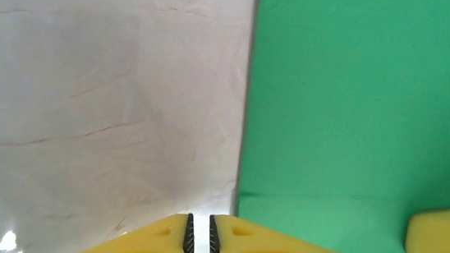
distance, fingertips to the green paper near x=355, y=121 - 6.6 centimeters
